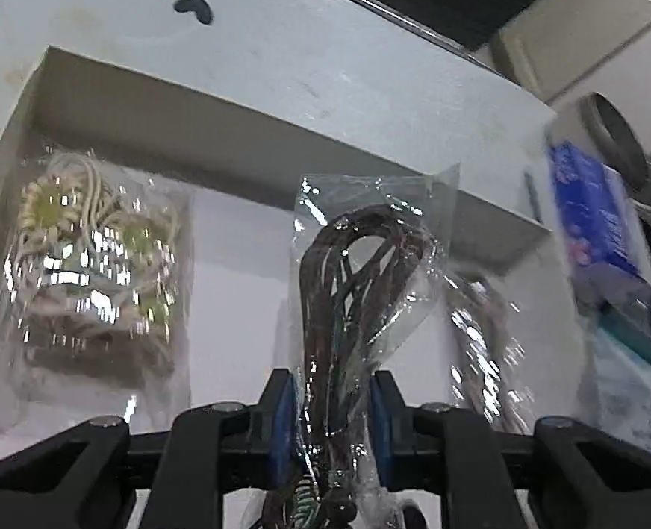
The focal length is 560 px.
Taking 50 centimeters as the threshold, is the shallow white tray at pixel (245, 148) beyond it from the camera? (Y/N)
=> N
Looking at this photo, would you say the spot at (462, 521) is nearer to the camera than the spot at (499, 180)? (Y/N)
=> Y
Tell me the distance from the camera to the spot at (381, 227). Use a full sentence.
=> The spot at (381, 227) has a depth from the camera of 17.9 centimeters.
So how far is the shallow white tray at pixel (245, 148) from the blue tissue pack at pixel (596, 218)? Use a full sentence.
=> As the crow flies, the shallow white tray at pixel (245, 148) to the blue tissue pack at pixel (596, 218) is 28.2 centimeters.
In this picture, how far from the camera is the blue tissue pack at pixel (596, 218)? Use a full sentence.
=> The blue tissue pack at pixel (596, 218) lies at roughly 39.5 centimeters from the camera.
